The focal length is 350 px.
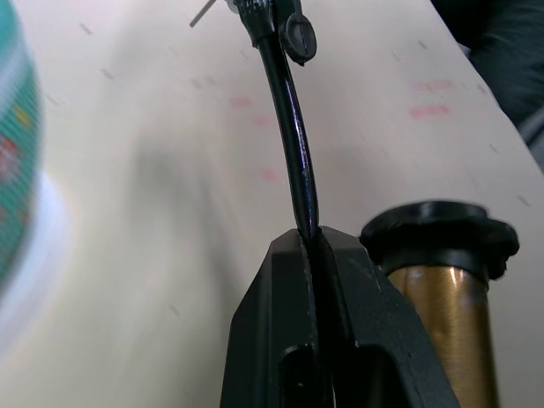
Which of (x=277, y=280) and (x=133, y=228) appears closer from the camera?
(x=277, y=280)

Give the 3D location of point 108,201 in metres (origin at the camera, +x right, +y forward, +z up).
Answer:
(-0.071, 0.152, 0.001)

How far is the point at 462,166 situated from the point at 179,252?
130mm

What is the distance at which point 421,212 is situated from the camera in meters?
0.098

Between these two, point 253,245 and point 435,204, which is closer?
point 435,204

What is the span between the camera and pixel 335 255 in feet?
0.248

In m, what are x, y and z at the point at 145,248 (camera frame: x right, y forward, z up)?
(-0.050, 0.138, -0.018)

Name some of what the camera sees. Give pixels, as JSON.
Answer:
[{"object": "thin needle", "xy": [205, 11]}]

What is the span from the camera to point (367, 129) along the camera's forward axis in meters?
0.172

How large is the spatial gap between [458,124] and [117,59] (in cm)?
19.3

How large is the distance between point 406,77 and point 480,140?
56 millimetres

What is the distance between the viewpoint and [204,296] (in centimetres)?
12.7

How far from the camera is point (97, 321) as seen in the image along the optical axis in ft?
0.404

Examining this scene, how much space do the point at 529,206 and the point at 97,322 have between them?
176mm

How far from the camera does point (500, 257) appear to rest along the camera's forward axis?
10.3 cm

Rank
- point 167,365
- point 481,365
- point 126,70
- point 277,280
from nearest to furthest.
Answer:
point 277,280, point 481,365, point 167,365, point 126,70

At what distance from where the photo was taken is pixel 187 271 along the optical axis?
0.132 m

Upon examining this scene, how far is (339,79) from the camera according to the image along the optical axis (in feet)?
0.636
